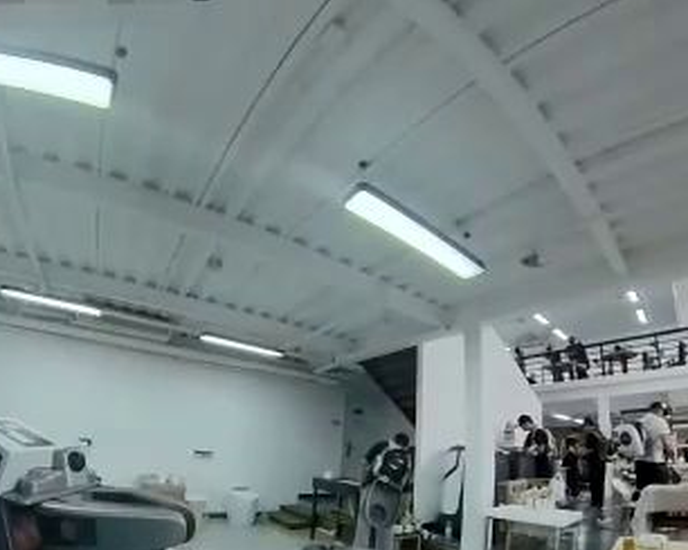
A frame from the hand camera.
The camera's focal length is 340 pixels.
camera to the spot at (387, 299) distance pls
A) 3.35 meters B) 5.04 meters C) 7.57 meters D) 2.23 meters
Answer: A
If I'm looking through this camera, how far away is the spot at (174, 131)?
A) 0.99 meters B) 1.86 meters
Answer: B
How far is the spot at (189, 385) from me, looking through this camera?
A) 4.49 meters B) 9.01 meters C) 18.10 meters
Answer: A
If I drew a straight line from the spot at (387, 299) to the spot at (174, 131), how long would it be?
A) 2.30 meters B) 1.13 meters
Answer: A
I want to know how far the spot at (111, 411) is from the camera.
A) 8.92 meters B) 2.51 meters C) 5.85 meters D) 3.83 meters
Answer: D
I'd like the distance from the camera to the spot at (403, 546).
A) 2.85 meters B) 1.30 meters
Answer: A
